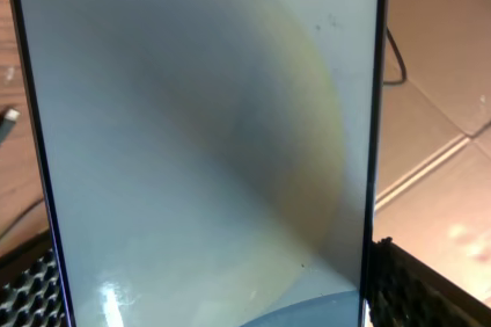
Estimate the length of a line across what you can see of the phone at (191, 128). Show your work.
Actual size: about 7.2 cm
Edges: (34, 128), (376, 128)
Apparent size = 376 - 34 = 342 px
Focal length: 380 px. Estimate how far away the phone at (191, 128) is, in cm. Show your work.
Distance from the camera = focal length * actual size / apparent size = 380 * 7.2 / 342 = 8.0 cm
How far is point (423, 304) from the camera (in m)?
0.065
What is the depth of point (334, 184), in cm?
8.3
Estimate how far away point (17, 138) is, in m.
0.278
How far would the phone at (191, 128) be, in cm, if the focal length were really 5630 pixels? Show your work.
Distance from the camera = focal length * actual size / apparent size = 5630 * 7.2 / 342 = 118.5 cm
